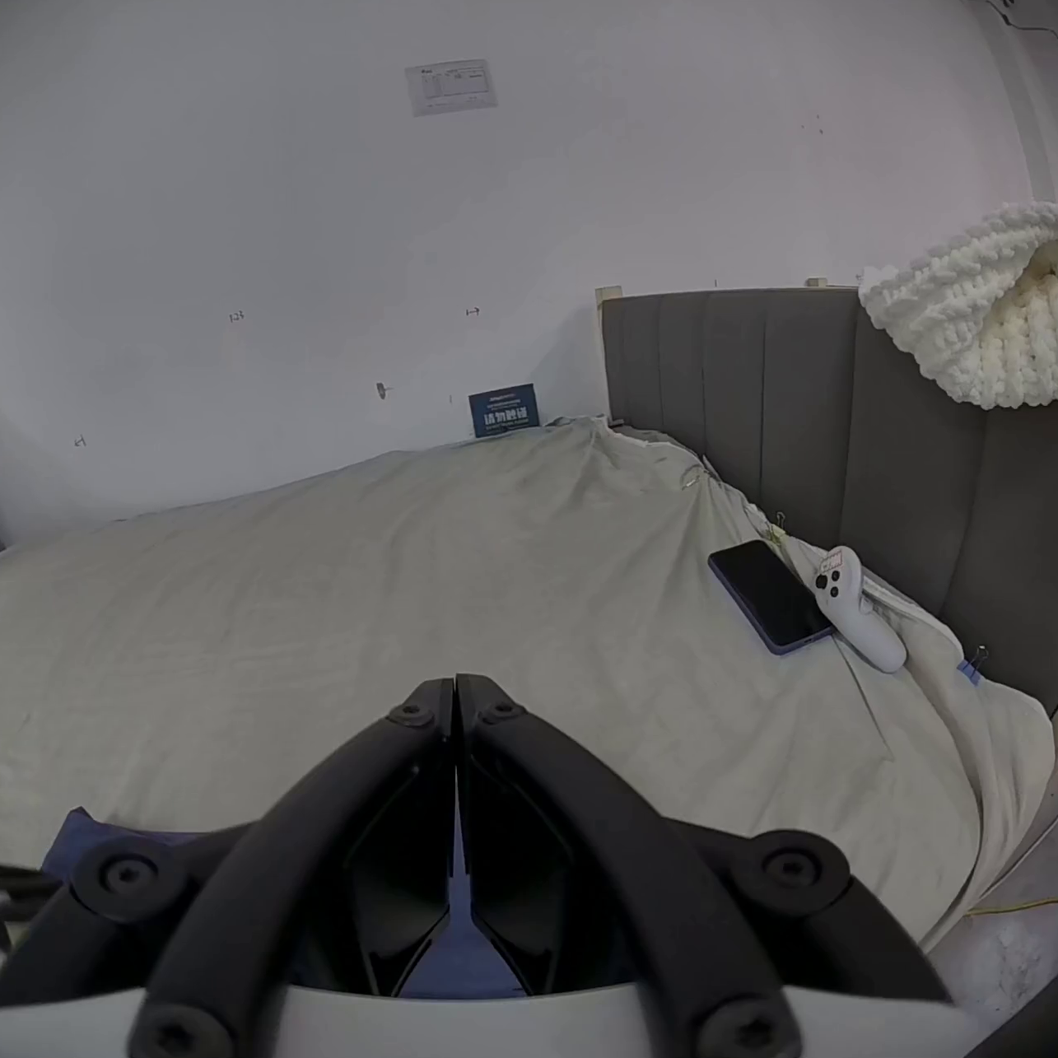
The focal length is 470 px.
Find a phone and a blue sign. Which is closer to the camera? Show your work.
Phone: at (779, 607), depth ~ 39.1 cm
Blue sign: at (499, 409), depth ~ 123.6 cm
Depths: 39.1 < 123.6
Closer: phone
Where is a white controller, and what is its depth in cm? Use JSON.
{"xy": [839, 576], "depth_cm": 33.7}
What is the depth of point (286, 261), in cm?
105.7
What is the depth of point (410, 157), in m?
1.00
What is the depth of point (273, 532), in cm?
84.1
